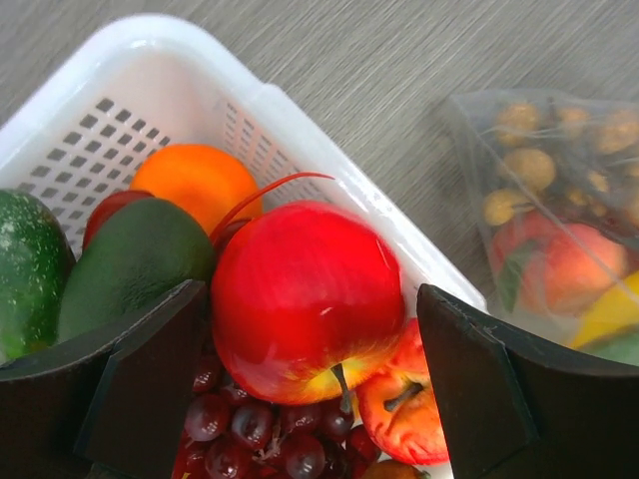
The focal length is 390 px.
Operator: Point (457, 239) vs point (234, 391), which is nearer the lens?
Robot: Between point (457, 239) and point (234, 391), the one that comes first in depth is point (234, 391).
Operator: Estimate, in the real 3D scene, the distance from point (457, 239) to point (73, 438).
Robot: The segment joining point (457, 239) and point (73, 438) has a length of 10.5 inches.
Operator: Please give distance of point (267, 320) from point (259, 90).
Robot: The direct distance between point (267, 320) and point (259, 90) works out to 3.8 inches.
Operator: How much further from the lens than point (73, 438) is point (472, 19)?
Robot: The camera's distance to point (472, 19) is greater than its distance to point (73, 438) by 7.9 inches.
